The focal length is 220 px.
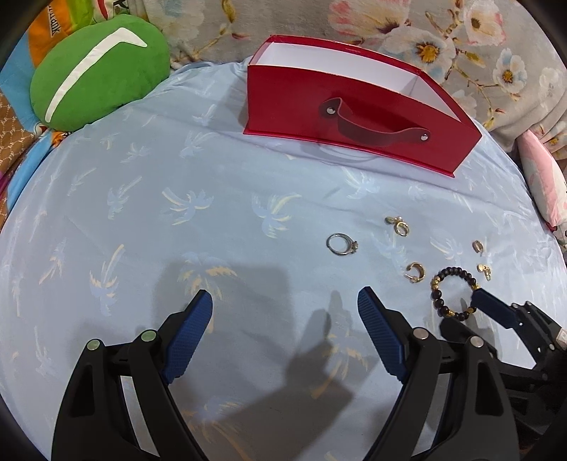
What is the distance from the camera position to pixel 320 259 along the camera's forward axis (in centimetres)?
16.1

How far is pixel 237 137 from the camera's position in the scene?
0.243 meters

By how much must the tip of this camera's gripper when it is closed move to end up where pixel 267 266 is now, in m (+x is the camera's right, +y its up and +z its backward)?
(-0.011, 0.009, -0.023)

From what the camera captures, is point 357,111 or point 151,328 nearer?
point 151,328

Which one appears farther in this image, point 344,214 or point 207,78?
point 207,78

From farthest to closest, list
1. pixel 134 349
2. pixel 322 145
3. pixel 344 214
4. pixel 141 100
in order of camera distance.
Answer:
pixel 141 100, pixel 322 145, pixel 344 214, pixel 134 349

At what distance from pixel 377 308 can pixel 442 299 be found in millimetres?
108

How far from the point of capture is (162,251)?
149 millimetres

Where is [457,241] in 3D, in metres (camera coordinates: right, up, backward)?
(0.196, -0.012, -0.188)

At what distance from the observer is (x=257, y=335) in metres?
0.125

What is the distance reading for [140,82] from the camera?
12.53 inches

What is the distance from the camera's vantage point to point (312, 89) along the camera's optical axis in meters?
0.196

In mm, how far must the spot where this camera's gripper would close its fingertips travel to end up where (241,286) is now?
31

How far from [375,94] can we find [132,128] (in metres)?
0.336

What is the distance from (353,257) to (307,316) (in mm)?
60

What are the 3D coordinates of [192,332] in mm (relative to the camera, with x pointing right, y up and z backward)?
(-41, -46, -85)

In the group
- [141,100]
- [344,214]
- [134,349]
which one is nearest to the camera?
[134,349]

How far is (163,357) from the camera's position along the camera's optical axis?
61 mm

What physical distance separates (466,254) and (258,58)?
355 millimetres

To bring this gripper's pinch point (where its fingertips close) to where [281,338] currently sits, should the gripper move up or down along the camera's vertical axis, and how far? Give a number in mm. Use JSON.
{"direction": "down", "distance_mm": 33}

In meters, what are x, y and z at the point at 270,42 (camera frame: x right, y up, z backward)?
(-0.024, 0.344, -0.289)

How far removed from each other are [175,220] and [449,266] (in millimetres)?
258

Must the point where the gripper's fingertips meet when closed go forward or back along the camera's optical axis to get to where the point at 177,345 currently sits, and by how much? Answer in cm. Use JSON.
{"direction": "back", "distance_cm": 6.1}

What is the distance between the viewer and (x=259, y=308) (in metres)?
0.136

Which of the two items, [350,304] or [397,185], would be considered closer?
[350,304]

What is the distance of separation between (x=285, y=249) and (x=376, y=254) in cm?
7.5

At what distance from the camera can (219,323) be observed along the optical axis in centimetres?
12.6
